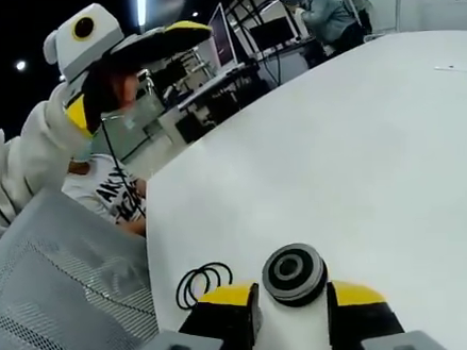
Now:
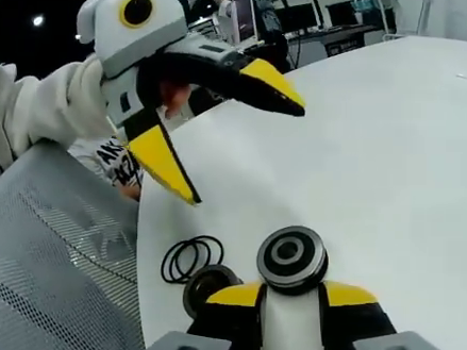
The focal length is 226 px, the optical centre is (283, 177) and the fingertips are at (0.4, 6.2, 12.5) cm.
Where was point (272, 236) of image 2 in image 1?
[274, 255]
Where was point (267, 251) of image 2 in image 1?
[270, 269]
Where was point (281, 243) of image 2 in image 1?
[282, 260]
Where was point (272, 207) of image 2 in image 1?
[271, 227]
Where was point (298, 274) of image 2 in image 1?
[299, 288]
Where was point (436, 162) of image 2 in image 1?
[422, 160]
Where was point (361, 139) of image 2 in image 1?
[347, 147]
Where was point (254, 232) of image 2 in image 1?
[258, 253]
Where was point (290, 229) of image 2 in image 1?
[290, 246]
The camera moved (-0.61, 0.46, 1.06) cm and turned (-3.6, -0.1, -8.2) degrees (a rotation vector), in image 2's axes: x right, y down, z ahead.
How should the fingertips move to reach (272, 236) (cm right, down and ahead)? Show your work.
In image 1: (274, 255)
Lens distortion: small
Without the rotation = (274, 255) rotated by (3.6, 0.1, 8.2) degrees = (265, 237)
Disparity in x = 265 - 272 = -7 px, too small to triangulate
Depth: about 14.1 cm
Right of the camera = (x - centre x) * depth / focal length = (272 - 283) * 14.1 / 226 = -0.7 cm
Down from the camera = (y - centre y) * depth / focal length = (236 - 177) * 14.1 / 226 = 3.7 cm
From the fingertips = (right, down, depth) - fingertips = (-0.7, 3.7, 14.1) - (0.4, 6.2, 12.5) = (-1.1, -2.5, 1.6) cm
Would closing now pinch that exact spot? no
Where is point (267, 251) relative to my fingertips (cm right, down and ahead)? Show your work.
In image 1: (270, 269)
Lens distortion: small
Without the rotation = (270, 269) rotated by (3.6, 0.1, 8.2) degrees = (259, 250)
Disparity in x = 259 - 267 = -8 px, too small to triangulate
Depth: about 13.3 cm
Right of the camera: about -1.0 cm
Down from the camera: about 4.6 cm
From the fingertips = (right, down, depth) - fingertips = (-1.0, 4.6, 13.3) - (0.4, 6.2, 12.5) = (-1.4, -1.6, 0.8) cm
Would closing now pinch that exact spot? maybe
